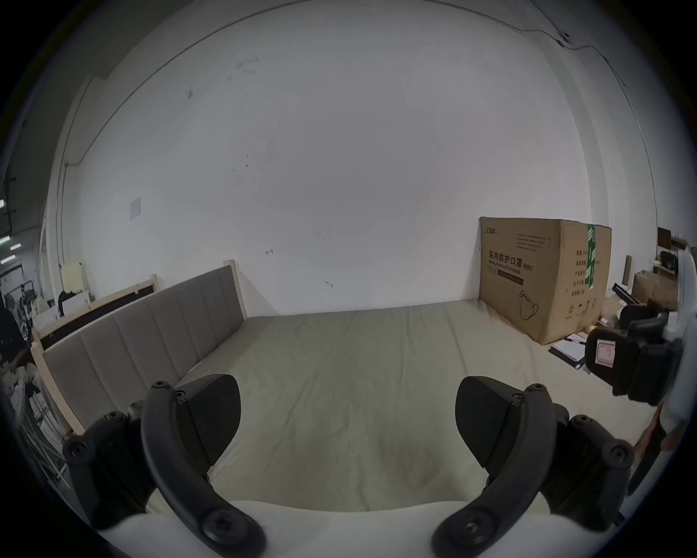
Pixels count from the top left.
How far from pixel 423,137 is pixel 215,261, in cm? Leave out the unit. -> 146.4
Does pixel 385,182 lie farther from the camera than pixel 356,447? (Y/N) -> Y
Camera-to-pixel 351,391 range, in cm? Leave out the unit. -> 56.0
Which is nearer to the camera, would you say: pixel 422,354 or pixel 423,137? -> pixel 422,354
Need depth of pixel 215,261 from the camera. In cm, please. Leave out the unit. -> 115.9
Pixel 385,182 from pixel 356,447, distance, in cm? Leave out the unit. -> 111.8
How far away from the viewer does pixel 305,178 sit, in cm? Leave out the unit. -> 102.1
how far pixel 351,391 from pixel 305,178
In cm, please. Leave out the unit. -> 102.5
